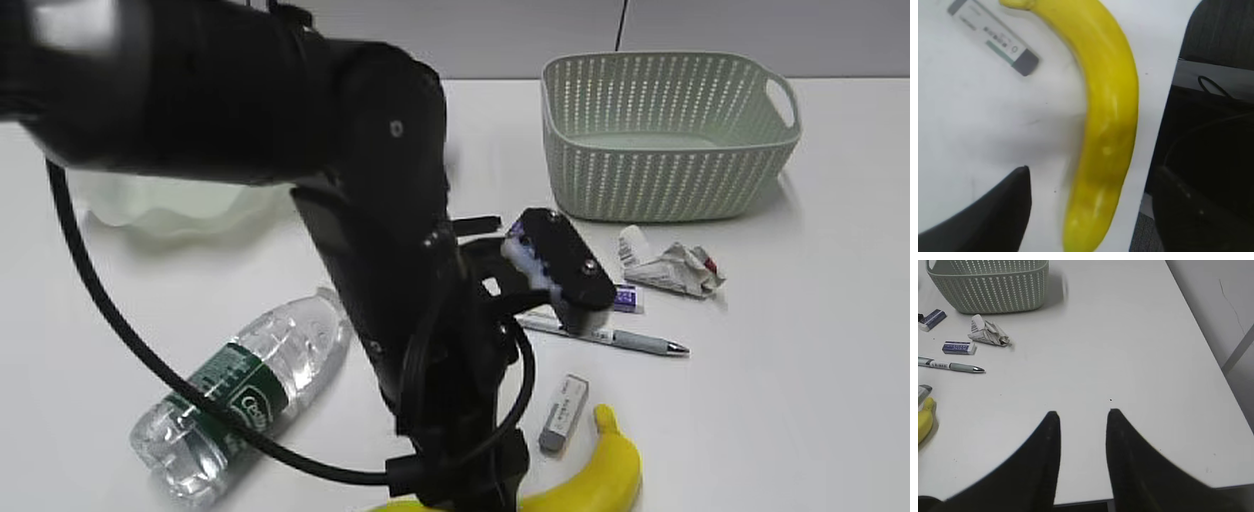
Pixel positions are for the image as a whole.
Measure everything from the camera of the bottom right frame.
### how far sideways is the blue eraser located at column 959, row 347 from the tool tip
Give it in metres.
left 0.20m

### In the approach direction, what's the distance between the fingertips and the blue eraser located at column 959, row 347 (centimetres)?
32cm

